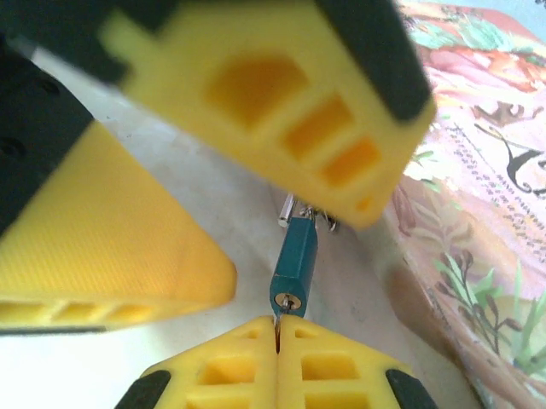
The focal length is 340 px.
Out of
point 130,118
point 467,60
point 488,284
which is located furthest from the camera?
point 130,118

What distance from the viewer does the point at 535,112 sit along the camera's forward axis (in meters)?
0.153

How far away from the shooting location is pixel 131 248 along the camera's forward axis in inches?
3.14

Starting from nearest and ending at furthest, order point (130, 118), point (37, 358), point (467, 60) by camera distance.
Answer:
point (37, 358) < point (467, 60) < point (130, 118)

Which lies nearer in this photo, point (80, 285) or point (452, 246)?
point (80, 285)

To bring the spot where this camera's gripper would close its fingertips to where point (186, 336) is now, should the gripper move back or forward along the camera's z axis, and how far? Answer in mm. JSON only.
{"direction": "forward", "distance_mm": 56}

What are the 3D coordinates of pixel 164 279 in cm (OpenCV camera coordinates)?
(-2.7, 1.8, 8.3)

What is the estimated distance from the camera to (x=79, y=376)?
0.435 feet

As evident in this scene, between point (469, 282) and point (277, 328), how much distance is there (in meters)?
0.058

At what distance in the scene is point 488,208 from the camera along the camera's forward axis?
4.38 inches

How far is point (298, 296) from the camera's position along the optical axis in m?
0.100

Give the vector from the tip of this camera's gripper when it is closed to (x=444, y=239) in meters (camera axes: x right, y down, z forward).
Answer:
(0.051, -0.026, 0.008)

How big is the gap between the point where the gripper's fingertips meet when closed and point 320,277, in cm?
8.9

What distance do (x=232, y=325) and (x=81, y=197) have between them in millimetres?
102

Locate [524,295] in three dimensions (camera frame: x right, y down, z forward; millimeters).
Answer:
(71, 25, 94)

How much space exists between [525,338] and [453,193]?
0.153 feet

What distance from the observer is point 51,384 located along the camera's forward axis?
0.129m

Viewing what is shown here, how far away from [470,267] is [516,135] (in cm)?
7.8

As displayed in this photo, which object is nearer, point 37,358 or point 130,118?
point 37,358

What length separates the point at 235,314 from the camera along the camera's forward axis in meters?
0.159

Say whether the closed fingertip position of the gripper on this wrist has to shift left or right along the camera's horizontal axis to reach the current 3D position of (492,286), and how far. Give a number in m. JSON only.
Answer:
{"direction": "right", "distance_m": 0.062}

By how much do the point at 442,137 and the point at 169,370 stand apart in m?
0.122

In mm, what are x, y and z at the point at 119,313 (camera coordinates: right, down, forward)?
(-38, 26, 83)

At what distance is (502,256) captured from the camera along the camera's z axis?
3.95 inches

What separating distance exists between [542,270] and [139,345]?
0.494 feet

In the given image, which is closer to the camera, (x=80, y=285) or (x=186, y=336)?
(x=80, y=285)

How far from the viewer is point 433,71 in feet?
0.518
